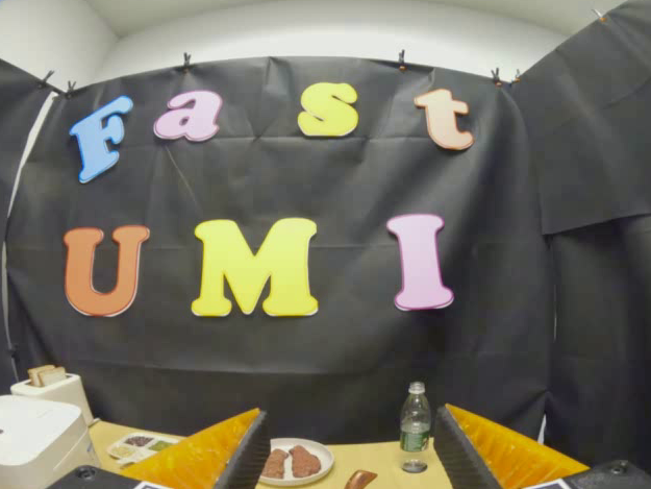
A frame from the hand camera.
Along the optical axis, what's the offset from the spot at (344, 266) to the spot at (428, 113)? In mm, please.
159 mm.
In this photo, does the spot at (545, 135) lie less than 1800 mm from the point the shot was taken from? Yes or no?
Yes.
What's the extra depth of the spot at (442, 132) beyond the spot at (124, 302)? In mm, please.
229 mm.
